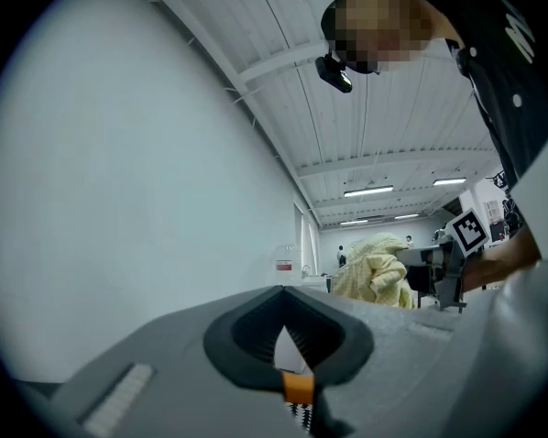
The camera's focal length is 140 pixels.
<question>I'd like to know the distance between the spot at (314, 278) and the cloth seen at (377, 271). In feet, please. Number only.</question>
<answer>8.2</answer>
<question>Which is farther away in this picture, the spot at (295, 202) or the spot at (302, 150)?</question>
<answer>spot at (295, 202)</answer>
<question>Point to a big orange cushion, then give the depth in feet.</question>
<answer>Big orange cushion not found</answer>
